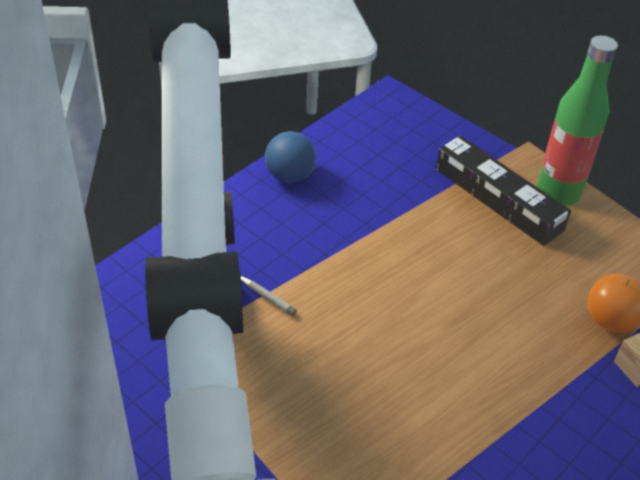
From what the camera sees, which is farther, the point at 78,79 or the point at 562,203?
the point at 562,203

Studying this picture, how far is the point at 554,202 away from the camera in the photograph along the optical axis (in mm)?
1163

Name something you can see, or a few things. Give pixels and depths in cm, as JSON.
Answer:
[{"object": "ball", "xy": [290, 157], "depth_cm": 117.7}, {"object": "pen", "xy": [270, 297], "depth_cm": 107.8}]

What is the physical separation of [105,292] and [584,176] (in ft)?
2.008

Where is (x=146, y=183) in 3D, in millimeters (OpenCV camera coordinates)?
(-428, -139, 2300)

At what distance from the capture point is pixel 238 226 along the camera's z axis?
116.7cm

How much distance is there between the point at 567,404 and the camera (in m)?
1.002

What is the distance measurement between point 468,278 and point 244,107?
1.507 m

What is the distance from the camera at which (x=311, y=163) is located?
1194 mm

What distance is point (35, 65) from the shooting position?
0.516 metres

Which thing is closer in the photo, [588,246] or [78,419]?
[78,419]

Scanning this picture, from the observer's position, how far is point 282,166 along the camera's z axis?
1182mm

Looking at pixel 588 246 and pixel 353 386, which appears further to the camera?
pixel 588 246

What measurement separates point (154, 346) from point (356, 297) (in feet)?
0.787

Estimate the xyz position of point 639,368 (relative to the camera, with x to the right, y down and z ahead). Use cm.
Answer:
(34.5, 13.9, 100.6)

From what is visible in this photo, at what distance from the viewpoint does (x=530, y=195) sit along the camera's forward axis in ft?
3.840

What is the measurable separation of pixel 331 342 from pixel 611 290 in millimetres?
318

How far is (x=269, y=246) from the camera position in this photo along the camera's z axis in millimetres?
1145
